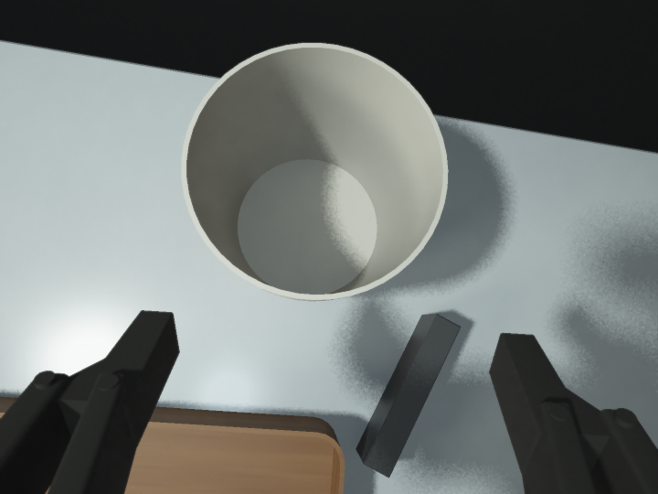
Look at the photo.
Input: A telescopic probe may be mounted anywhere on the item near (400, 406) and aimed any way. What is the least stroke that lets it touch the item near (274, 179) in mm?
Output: 43
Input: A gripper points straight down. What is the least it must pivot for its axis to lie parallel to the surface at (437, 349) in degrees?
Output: 90
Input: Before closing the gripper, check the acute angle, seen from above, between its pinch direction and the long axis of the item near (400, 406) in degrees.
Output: 65
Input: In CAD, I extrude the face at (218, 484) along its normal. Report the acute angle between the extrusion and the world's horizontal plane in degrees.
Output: 90
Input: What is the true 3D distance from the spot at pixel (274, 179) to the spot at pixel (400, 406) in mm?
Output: 151
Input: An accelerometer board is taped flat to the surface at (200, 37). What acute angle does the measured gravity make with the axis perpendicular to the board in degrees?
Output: 90
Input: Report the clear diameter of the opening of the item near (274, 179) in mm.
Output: 97
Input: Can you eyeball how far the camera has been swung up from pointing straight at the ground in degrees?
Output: 10
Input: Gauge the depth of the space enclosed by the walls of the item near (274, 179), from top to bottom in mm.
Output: 114
